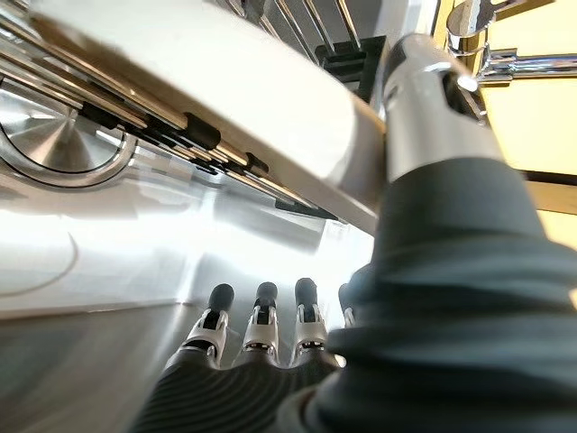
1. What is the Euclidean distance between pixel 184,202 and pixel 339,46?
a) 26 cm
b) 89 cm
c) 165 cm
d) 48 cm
a
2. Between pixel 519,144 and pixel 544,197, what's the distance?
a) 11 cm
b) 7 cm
b
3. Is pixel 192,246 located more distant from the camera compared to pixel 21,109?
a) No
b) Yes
b
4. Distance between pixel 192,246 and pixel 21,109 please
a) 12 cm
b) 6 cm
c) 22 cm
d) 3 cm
c
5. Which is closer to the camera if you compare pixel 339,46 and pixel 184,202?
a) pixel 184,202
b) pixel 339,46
b
